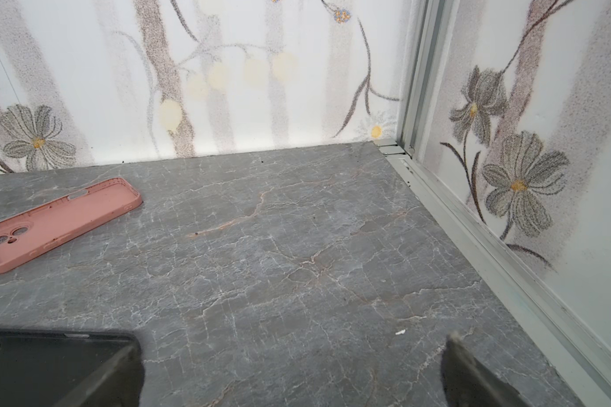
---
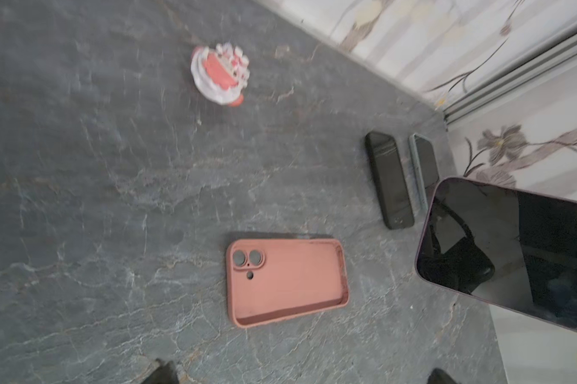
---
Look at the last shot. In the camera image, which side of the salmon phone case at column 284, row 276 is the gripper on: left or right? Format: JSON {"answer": "right"}
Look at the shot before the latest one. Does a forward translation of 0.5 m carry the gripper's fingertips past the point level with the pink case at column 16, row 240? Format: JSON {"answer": true}
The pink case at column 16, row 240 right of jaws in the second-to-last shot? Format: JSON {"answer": false}
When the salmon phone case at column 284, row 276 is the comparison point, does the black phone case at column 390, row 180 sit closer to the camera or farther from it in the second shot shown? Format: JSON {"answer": "farther"}
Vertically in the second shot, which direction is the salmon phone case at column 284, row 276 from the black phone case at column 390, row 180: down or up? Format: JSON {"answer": "down"}
